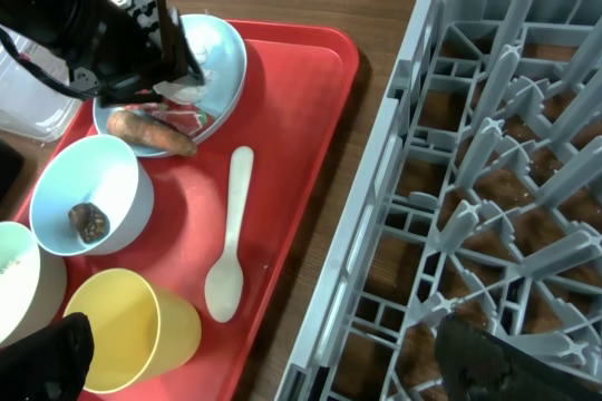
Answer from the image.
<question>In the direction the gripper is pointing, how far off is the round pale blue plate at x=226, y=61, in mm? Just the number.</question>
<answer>345</answer>
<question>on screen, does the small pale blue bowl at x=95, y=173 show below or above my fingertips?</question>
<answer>Above.</answer>
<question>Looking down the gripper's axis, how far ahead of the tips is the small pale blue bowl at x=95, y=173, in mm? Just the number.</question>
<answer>272</answer>
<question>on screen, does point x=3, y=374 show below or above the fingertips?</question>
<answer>Below.</answer>
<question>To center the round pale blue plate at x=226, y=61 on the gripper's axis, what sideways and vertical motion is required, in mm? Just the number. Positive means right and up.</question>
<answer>[-43, 45]</answer>
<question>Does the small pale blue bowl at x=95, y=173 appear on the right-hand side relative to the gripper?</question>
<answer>No.</answer>
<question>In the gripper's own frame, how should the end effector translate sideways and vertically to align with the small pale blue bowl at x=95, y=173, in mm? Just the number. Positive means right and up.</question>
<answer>[-174, -57]</answer>
